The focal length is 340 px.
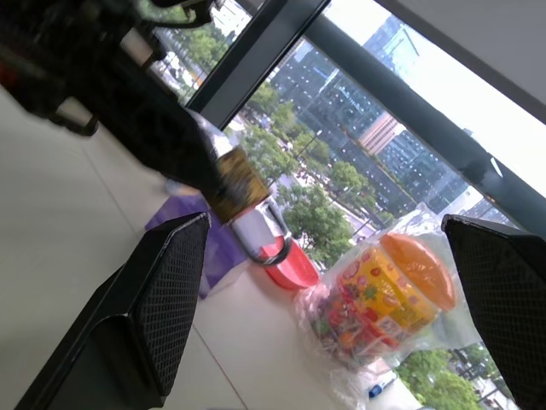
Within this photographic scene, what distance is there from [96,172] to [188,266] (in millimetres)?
401

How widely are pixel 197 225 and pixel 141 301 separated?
0.105 feet

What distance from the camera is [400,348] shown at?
41.6 cm

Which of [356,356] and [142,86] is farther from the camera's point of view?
[356,356]

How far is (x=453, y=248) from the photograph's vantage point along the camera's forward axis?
9.5cm

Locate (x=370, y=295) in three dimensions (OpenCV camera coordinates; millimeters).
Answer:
(126, 113, 415)

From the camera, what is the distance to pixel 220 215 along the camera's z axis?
0.493 ft

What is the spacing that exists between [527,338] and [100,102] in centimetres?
14.3

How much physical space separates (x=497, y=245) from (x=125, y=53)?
13.0 cm

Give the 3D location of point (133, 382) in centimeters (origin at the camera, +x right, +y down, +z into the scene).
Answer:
(-2.6, 3.4, 6.4)

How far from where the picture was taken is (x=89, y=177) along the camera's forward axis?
406 millimetres

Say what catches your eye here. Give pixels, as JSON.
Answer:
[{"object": "padlock", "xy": [236, 184]}]

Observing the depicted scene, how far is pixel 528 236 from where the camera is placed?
0.073m

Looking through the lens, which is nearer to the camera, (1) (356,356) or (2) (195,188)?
(2) (195,188)

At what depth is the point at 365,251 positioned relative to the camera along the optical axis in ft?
1.451

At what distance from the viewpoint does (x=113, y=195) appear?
1.348ft

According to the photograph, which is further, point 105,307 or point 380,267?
point 380,267

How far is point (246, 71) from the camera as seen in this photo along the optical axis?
2.651 ft
